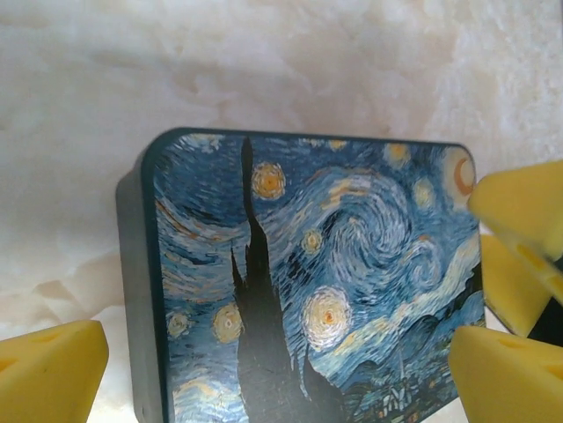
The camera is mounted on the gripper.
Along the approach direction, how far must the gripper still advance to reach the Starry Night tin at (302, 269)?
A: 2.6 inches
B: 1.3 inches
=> B
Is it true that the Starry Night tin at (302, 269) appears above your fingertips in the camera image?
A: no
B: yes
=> B
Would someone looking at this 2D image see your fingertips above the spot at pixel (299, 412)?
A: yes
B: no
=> A
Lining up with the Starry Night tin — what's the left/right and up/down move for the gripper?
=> right 0.3 inches and up 0.0 inches
